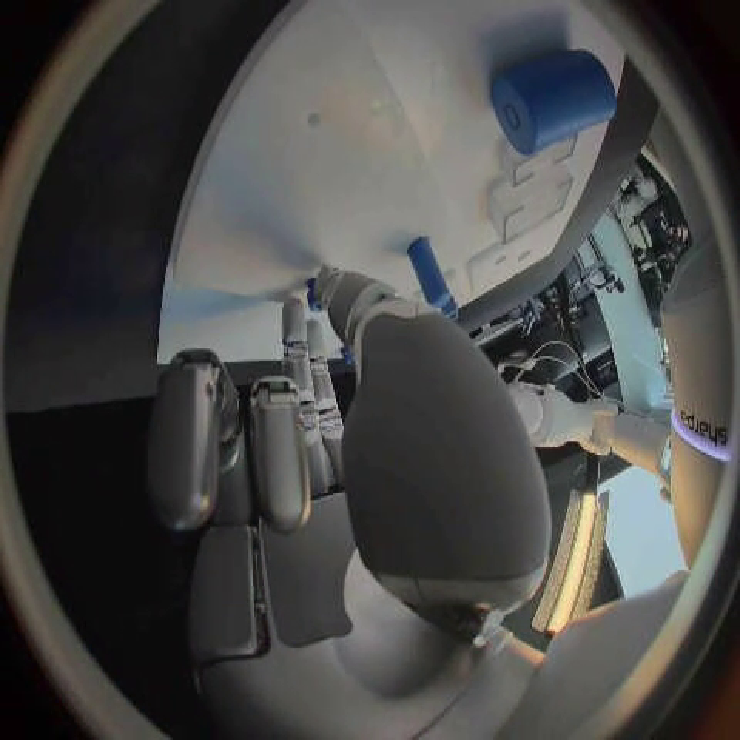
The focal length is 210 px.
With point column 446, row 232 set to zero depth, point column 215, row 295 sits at -4.0cm.
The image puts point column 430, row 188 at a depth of 10.2cm.
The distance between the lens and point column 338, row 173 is 7.7cm.
